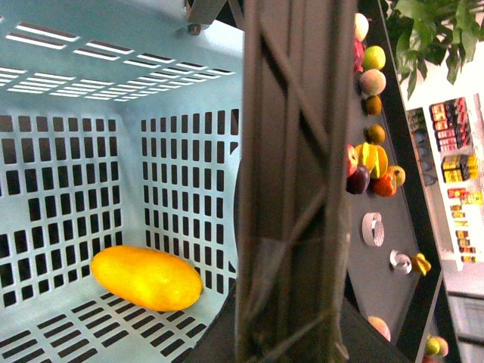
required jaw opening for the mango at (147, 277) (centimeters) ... 5.8
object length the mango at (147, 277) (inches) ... 4.9
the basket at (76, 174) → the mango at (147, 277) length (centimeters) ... 13.2
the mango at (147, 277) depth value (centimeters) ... 30.1
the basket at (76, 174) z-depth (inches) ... 12.5
